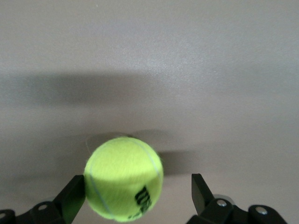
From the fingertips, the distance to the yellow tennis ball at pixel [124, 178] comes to 0.035 m.
